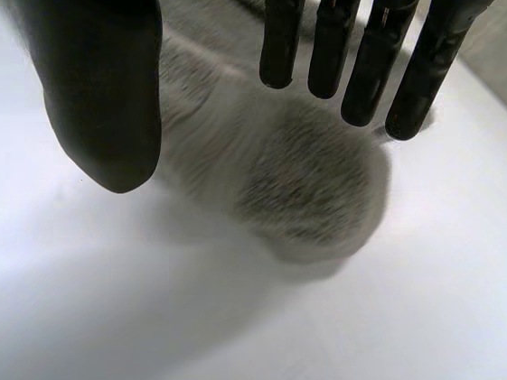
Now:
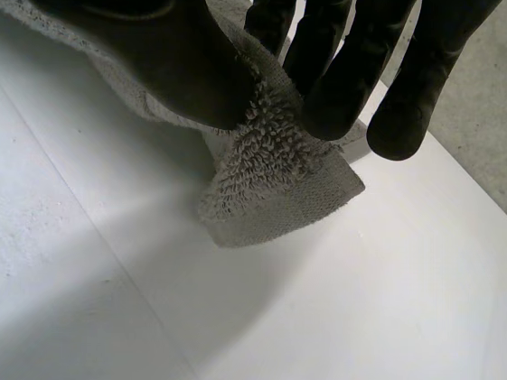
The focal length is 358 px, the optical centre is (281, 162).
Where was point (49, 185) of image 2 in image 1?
[300, 331]
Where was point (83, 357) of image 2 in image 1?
out of view
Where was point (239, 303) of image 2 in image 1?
out of view
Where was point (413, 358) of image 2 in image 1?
out of view
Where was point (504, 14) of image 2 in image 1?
out of view
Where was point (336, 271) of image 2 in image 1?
out of view
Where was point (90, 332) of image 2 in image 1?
out of view
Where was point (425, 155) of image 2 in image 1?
out of view
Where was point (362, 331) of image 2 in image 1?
out of view
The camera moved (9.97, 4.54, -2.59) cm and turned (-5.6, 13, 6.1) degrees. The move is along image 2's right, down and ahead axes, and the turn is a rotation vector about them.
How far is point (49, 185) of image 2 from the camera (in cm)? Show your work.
Match in image 1: (300, 331)
Lens distortion: small
Corrected for the turn = (300, 331) rotated by (5.6, -13, -6.1) degrees = (235, 293)
Shift in x = 235 − 49 = 186 px
Pixels from centre = 235 − 281 = -46 px
Depth = (focal length × move right − pixels from centre × move ahead) / shift = (358 × 9.97 − (-46) × (-2.59)) / 186 = (3569.26 − 119.14) / 186 = 3450.12 / 186 = 18.5 cm
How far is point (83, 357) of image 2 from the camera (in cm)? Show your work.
Match in image 1: out of view, so can't triangulate
Estimated depth ≈ 14.7 cm
